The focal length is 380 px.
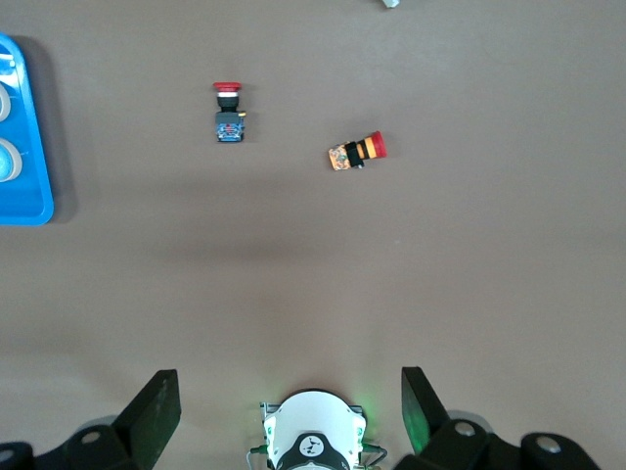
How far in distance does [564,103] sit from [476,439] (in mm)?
575

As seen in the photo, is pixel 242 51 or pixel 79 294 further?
pixel 79 294

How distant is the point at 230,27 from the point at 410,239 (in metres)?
0.397

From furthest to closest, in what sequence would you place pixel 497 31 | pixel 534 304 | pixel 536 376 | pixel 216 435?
pixel 216 435 → pixel 536 376 → pixel 534 304 → pixel 497 31

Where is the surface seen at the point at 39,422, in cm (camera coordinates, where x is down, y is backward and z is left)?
(36.4, -73.5, 54.0)

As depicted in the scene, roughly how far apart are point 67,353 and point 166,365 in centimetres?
18.0

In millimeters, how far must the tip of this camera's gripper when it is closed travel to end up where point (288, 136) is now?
435

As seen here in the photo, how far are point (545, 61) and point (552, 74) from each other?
0.070ft

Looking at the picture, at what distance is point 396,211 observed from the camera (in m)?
0.579

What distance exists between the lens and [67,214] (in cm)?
59.3

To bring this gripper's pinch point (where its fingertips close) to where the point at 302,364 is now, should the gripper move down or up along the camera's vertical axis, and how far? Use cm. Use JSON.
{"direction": "down", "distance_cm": 16.9}

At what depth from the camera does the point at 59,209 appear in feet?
1.938

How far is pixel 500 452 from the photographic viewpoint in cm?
10.1

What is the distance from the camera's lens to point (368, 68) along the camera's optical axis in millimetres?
515

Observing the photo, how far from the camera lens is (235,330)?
0.655 meters

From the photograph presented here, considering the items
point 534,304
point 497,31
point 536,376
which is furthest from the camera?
point 536,376

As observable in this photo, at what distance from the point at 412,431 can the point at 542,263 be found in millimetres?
573

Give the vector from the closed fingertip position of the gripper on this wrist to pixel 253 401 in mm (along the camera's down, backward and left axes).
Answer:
(250, -542, 104)

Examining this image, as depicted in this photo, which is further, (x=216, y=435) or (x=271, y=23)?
(x=216, y=435)

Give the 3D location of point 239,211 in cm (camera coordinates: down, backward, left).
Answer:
(-3.8, -58.5, 11.8)

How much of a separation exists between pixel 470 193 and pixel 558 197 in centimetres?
13.4

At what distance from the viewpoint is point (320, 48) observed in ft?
1.668

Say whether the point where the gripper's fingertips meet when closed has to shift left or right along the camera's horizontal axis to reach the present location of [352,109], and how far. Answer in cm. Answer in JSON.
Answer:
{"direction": "right", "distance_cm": 6.3}

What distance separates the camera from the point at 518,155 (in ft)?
1.799

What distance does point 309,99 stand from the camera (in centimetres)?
53.0

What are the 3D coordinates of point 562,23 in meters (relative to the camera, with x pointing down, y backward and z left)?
(-0.280, -0.492, -0.324)

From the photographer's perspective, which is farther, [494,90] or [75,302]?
[75,302]
